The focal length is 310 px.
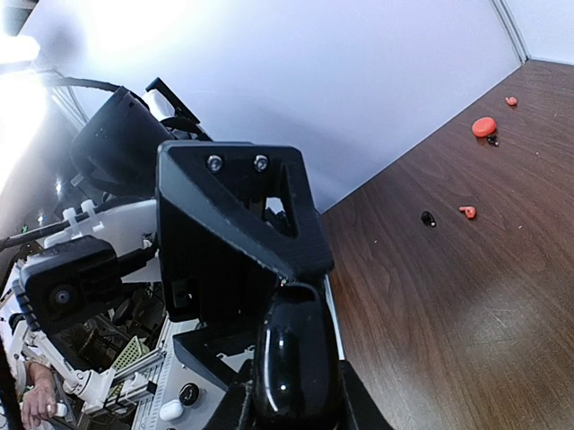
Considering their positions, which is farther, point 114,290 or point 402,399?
point 402,399

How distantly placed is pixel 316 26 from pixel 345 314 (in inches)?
22.45

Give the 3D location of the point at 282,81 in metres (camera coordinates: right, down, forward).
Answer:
(-0.021, -0.288, 0.622)

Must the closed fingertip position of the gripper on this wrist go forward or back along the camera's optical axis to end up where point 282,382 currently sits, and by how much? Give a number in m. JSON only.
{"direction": "back", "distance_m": 0.032}

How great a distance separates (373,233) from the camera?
53.4 centimetres

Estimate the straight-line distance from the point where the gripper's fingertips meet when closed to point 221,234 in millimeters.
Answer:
54

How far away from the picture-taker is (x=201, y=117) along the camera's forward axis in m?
0.650

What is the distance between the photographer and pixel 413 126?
672mm

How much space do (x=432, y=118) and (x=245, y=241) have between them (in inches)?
28.16

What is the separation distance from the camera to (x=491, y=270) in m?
0.311

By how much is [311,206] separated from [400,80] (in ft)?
2.100

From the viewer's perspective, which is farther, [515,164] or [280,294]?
[515,164]

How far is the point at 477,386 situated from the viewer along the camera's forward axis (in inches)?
9.03

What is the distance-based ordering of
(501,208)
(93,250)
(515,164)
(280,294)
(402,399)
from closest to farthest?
(280,294) → (93,250) → (402,399) → (501,208) → (515,164)

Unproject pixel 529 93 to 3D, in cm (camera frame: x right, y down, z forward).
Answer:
(49.7, -25.0, 46.5)

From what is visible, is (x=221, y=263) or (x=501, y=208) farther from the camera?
(x=501, y=208)

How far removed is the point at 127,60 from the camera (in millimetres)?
572

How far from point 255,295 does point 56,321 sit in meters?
0.111

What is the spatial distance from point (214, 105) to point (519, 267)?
0.643m

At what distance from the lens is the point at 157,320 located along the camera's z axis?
3.123 metres

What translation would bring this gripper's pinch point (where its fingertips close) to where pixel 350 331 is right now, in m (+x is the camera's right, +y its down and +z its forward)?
(0.082, 0.113, 0.314)

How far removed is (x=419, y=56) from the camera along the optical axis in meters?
0.598

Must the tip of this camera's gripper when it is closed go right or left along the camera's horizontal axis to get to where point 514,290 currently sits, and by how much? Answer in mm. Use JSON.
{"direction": "right", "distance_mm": 249}

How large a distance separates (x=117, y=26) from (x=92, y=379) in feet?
3.269

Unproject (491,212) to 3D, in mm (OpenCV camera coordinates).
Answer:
(285, -1, 369)

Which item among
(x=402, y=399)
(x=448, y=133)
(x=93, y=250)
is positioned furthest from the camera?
(x=448, y=133)

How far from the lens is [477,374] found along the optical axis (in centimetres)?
23.9
